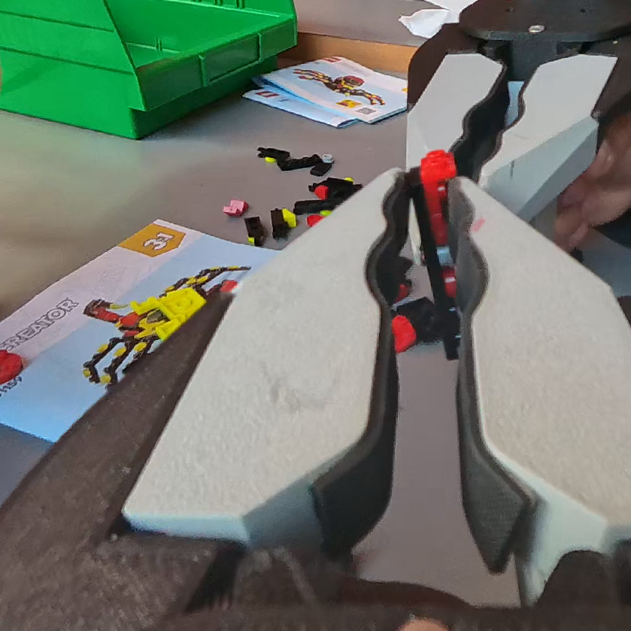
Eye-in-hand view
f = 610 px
Measured from the camera, the surface at <469, 446> is 7.3 cm away.
Of the surface at <155, 80> and the surface at <605, 421>, the one with the larger depth is the surface at <155, 80>.
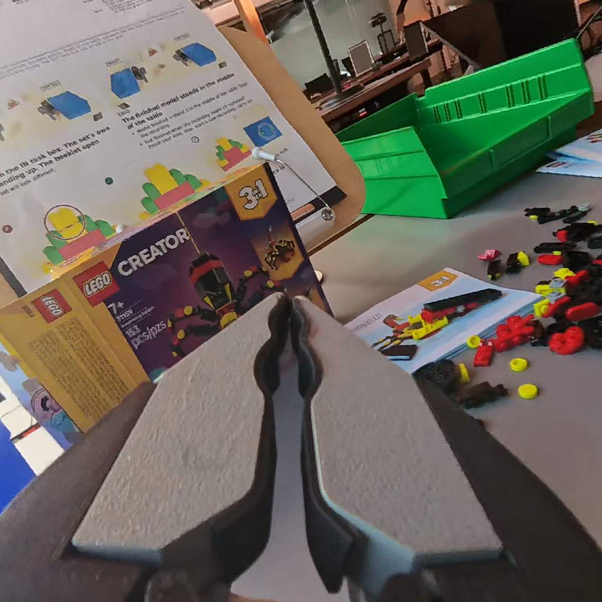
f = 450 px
Measured from the camera, the surface at <444, 502> is 6.9 cm away.
Of the surface at <188, 307> and the surface at <303, 367>, the one with the larger depth is the surface at <188, 307>.
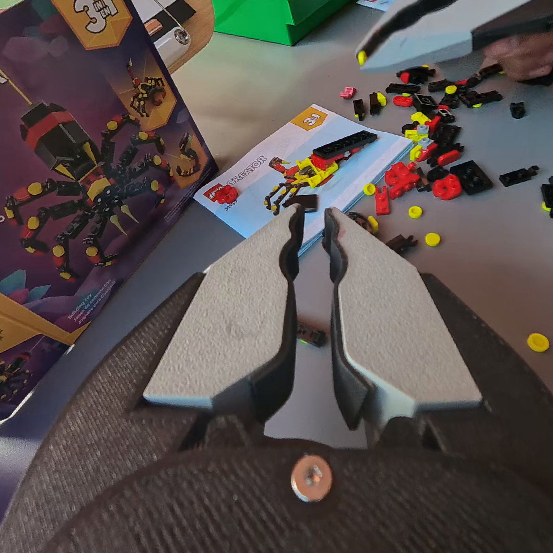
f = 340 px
Measured from the camera, the surface at <88, 168> is 19.1 cm away.
Of the surface at <387, 260> and the surface at <211, 12>, the one with the larger depth is the surface at <211, 12>.
